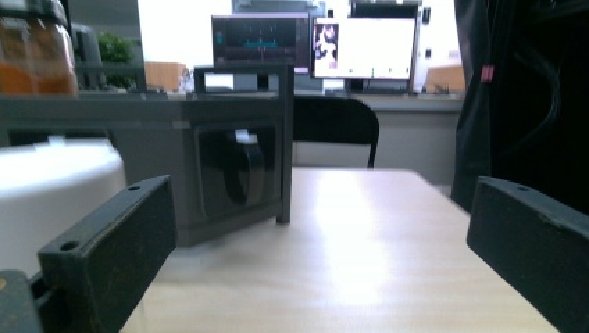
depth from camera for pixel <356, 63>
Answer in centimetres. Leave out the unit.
178.1
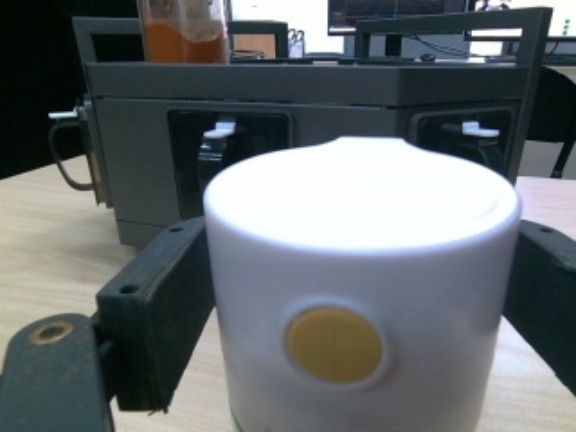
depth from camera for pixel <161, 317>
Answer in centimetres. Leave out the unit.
7.4
